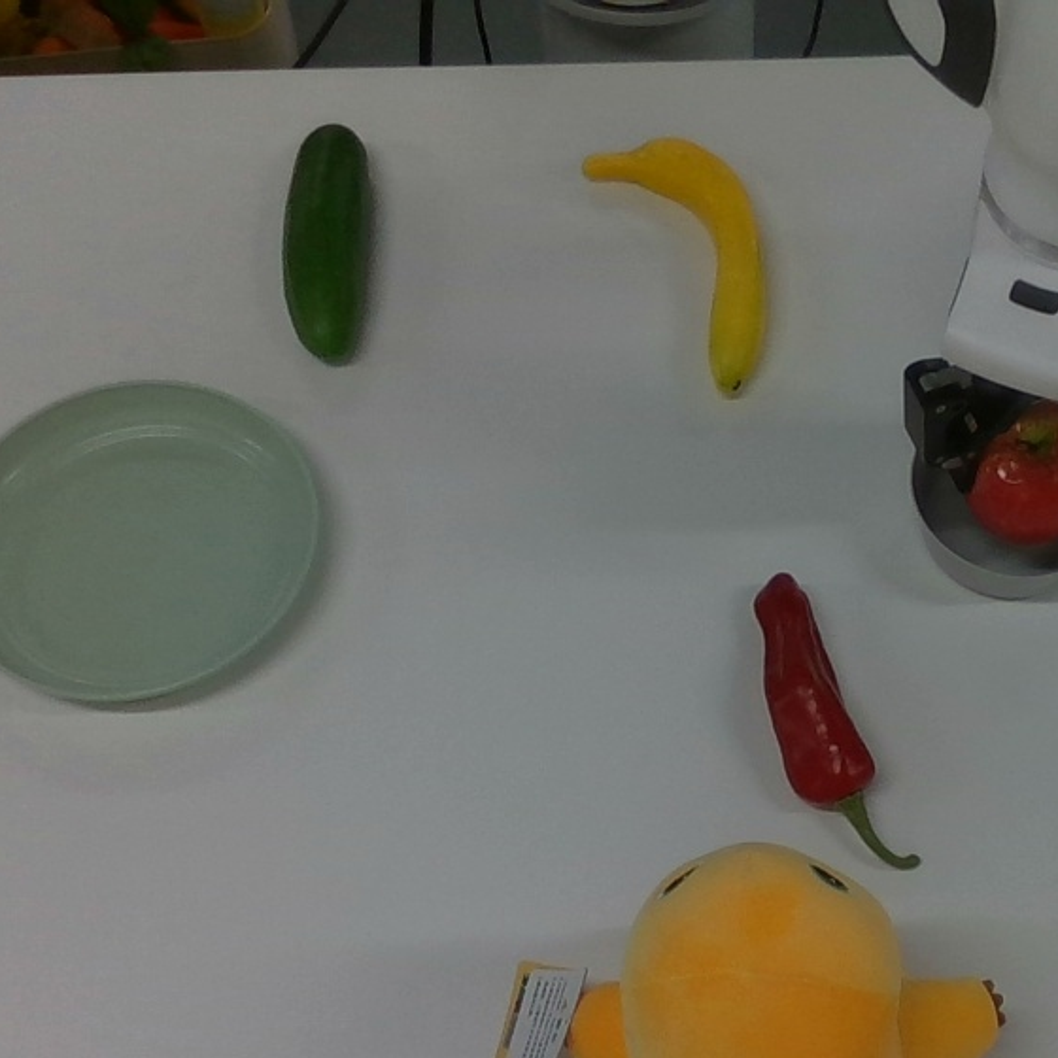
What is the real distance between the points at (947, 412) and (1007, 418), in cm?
3.6
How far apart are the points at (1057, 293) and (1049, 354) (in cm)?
2.6
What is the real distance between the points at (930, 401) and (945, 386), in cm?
1.1
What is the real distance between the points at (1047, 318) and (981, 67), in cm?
10.2
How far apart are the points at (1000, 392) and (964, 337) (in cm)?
12.3
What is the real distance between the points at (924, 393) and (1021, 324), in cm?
11.6
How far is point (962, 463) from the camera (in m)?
0.876
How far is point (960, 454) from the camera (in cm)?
85.6
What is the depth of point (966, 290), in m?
0.702
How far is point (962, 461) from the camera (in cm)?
87.6
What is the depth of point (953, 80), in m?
0.680
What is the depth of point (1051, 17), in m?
0.601
